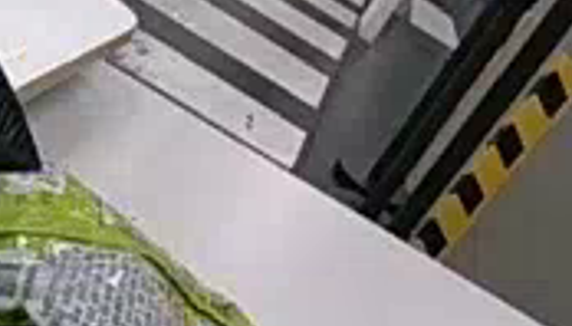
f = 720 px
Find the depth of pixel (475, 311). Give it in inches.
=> 22.4
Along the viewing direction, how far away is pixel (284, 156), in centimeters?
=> 254.3
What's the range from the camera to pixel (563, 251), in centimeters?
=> 222.4
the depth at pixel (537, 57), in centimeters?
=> 133.2
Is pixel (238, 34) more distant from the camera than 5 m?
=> no
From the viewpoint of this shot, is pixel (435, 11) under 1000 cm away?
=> yes
